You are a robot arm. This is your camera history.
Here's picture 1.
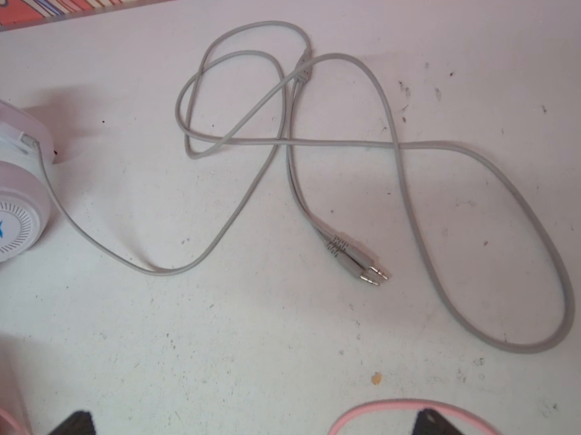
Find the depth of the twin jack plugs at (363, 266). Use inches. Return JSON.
{"estimate_in": 9.9}
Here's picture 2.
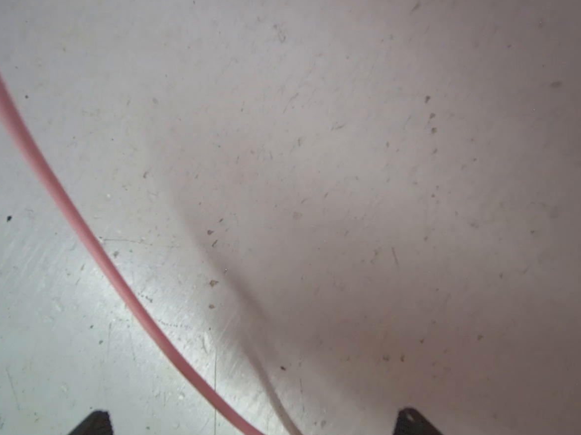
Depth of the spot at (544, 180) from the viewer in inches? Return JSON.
{"estimate_in": 5.3}
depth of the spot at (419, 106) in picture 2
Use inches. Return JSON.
{"estimate_in": 5.4}
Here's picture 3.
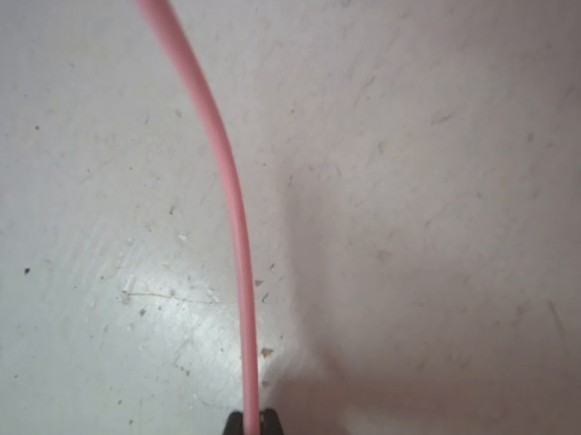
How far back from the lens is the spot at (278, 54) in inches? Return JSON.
{"estimate_in": 4.1}
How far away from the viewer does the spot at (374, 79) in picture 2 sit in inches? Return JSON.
{"estimate_in": 5.5}
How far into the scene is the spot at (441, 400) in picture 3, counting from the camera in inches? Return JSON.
{"estimate_in": 3.6}
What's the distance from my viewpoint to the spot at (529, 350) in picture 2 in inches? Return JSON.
{"estimate_in": 5.2}
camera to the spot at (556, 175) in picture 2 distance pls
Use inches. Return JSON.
{"estimate_in": 5.3}
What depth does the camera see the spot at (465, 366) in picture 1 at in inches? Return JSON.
{"estimate_in": 8.7}
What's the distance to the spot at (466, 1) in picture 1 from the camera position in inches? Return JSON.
{"estimate_in": 13.1}
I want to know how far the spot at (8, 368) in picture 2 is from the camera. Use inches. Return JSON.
{"estimate_in": 5.7}
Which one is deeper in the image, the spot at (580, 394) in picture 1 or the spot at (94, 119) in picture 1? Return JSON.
{"estimate": "spot at (94, 119) in picture 1"}
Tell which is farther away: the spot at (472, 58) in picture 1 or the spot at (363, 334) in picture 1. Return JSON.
{"estimate": "spot at (472, 58) in picture 1"}
